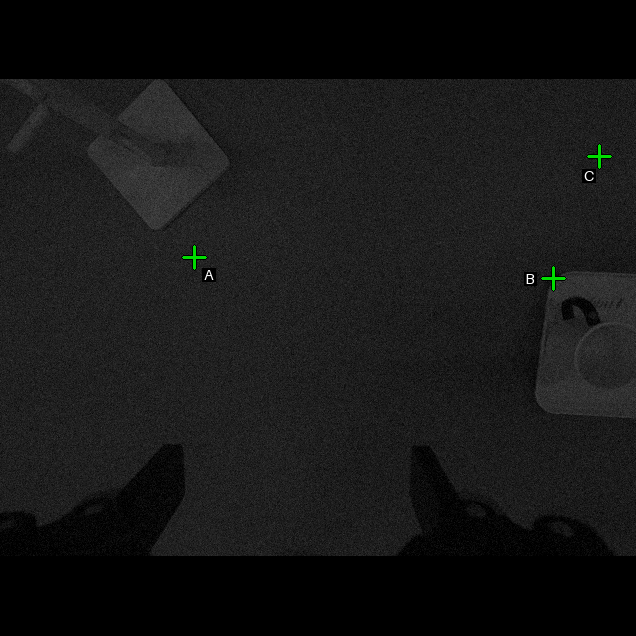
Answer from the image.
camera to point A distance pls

60.5cm

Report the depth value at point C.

55.0cm

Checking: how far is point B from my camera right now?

57.9cm

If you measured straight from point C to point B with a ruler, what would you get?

18.2cm

